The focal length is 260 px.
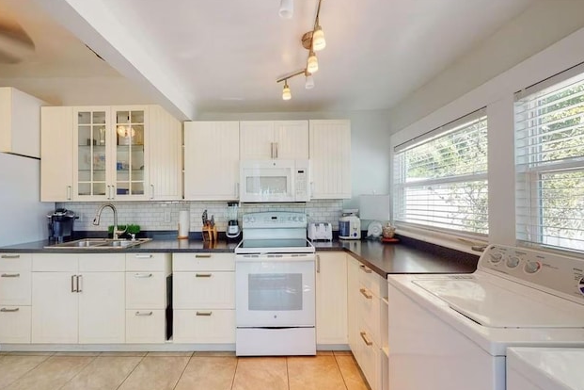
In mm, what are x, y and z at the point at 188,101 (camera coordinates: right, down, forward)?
(-1012, -914, 2557)

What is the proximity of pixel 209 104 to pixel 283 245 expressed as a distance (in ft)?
5.33

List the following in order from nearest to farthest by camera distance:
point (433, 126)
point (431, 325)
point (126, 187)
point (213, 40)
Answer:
point (431, 325) < point (213, 40) < point (433, 126) < point (126, 187)

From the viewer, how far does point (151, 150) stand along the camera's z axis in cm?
264

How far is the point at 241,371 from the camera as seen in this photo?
2001mm

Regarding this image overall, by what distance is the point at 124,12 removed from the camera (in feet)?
4.48

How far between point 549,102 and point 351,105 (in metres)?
1.75

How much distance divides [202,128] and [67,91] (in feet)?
5.15

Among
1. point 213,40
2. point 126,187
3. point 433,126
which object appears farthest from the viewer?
point 126,187

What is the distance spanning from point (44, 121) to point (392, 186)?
3643 mm

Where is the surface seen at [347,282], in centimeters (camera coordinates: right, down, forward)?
(48, 75, 226)

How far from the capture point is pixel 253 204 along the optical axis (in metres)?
2.87

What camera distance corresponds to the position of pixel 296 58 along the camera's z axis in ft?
6.05

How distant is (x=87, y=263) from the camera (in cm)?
223

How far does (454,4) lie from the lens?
134cm

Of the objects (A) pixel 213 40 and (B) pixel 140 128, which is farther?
(B) pixel 140 128

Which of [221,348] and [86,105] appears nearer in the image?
[221,348]

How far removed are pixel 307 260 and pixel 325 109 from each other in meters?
1.67

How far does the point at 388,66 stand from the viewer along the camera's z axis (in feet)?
6.49

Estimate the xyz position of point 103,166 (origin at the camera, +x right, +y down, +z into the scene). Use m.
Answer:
(-1.92, -0.29, 2.67)

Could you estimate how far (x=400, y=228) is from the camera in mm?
2687

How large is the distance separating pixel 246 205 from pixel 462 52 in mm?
2254
